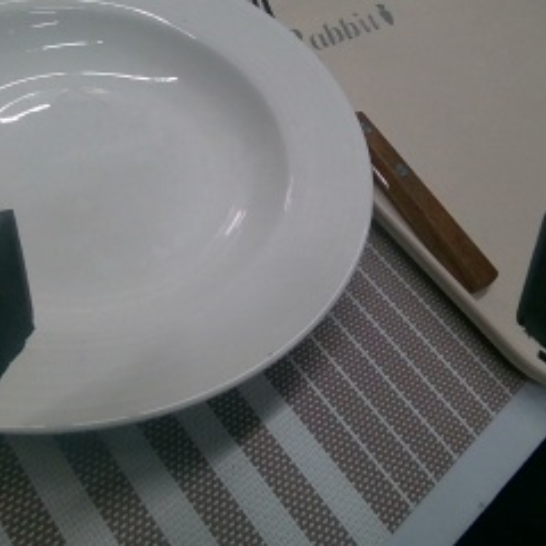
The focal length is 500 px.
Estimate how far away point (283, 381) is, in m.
0.174
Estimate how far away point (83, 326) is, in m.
0.160
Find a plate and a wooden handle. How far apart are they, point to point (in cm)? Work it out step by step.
Plate: at (142, 119), depth ≈ 21.5 cm
Wooden handle: at (440, 233), depth ≈ 20.8 cm
Offset in the image plane ≈ 13.7 cm
Depth offset = 21.5 − 20.8 = 0.7 cm
Distance = √(offset in the image plane² + depth offset²) = √(13.7² + 0.7²) = 13.7 cm
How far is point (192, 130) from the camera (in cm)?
21.5
